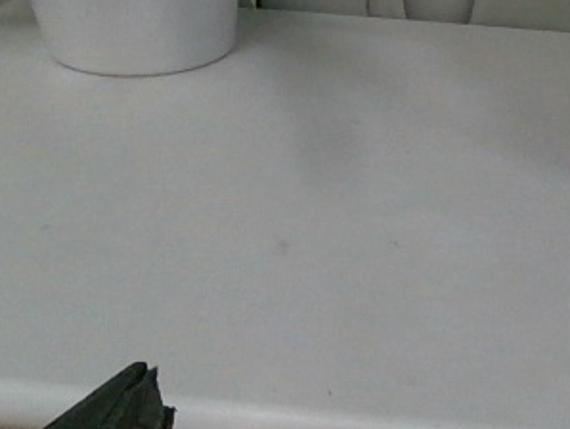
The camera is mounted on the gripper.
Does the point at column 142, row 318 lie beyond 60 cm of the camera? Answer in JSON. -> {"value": false}
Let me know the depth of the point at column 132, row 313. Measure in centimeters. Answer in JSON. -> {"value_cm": 35}
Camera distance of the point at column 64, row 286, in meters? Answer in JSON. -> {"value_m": 0.37}
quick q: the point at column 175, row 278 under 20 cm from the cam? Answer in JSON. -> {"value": false}
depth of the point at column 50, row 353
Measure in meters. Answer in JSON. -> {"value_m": 0.33}
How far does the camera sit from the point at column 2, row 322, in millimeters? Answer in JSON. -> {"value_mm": 350}
